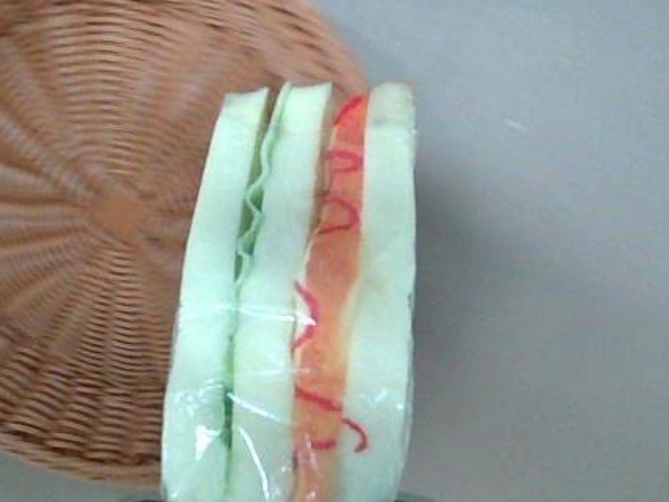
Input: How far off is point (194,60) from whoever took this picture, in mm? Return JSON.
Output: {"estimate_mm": 311}
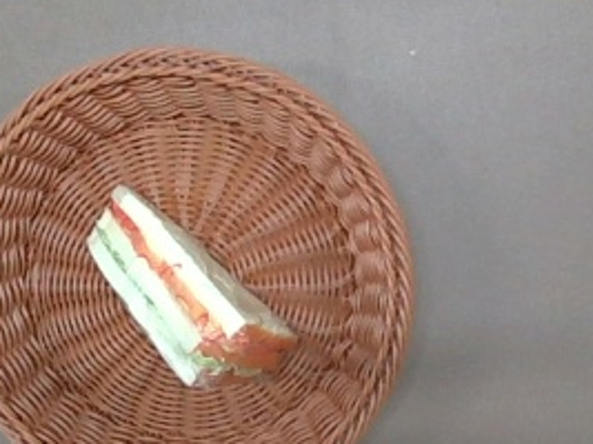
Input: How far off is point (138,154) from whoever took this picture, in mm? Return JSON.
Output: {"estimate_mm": 580}
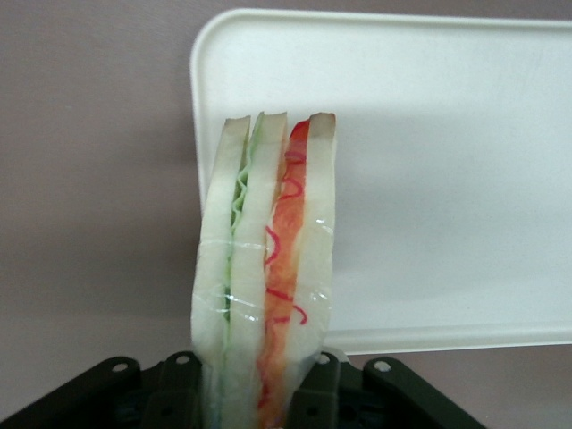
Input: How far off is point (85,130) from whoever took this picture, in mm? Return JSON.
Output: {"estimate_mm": 233}
